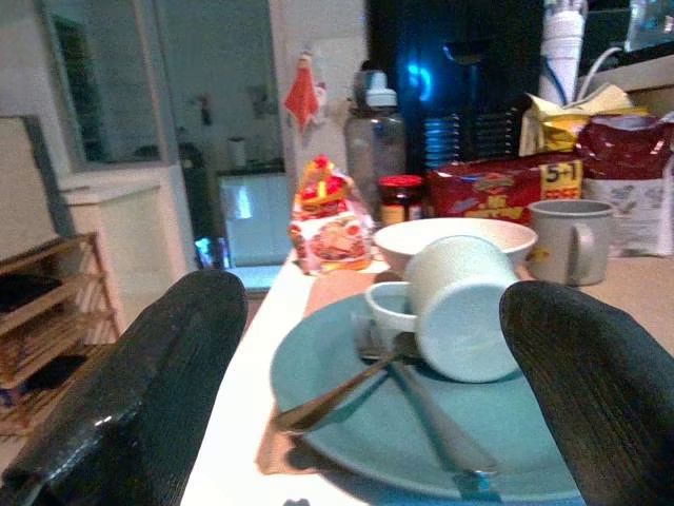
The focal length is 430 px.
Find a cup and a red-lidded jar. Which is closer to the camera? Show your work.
Cup: at (445, 300), depth ≈ 25.6 cm
Red-lidded jar: at (401, 192), depth ≈ 57.5 cm
Depths: 25.6 < 57.5
Closer: cup
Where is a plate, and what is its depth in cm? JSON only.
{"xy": [375, 434], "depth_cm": 23.3}
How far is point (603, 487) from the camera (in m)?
0.069
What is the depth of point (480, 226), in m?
0.489
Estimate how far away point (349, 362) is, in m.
0.308
